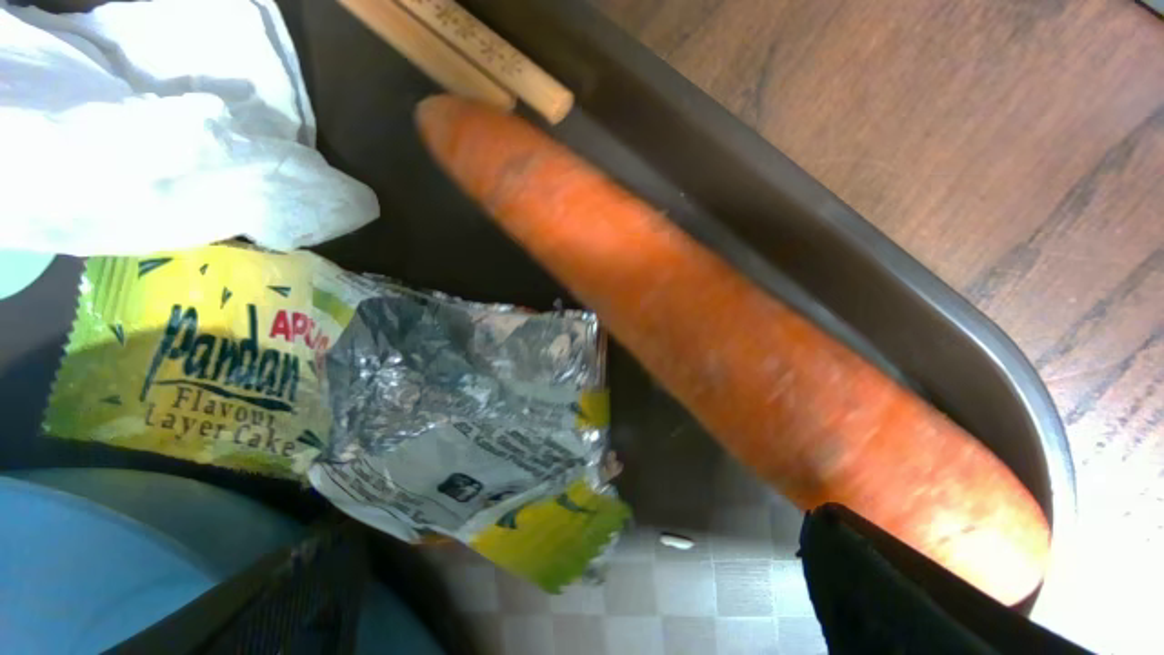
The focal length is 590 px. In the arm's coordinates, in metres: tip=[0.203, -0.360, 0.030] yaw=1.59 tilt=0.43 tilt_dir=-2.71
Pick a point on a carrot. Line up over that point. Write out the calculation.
Carrot: pixel (846, 443)
Going straight down, the gripper lands at: (591, 512)
Gap right in the image ≈ 0.041 m
Gap up in the image ≈ 0.017 m
Image right, in the arm's axes = (cos(yaw), sin(yaw)) = (cos(1.59), sin(1.59)) = (-0.019, 1.000)
Image up, in the arm's axes = (-sin(yaw), cos(yaw)) = (-1.000, -0.019)
Move = gap right × image right + gap up × image up = 0.041 × (-0.019, 1.000) + 0.017 × (-1.000, -0.019) = (-0.018, 0.041) m
Target = tip + move = (0.203, -0.360) + (-0.018, 0.041) = (0.185, -0.319) m
Length of the move = √((-0.018)² + 0.041²) = 0.045 m
Lined up to begin with (within 0.02 m)? 0.045 ≥ 0.02, so no
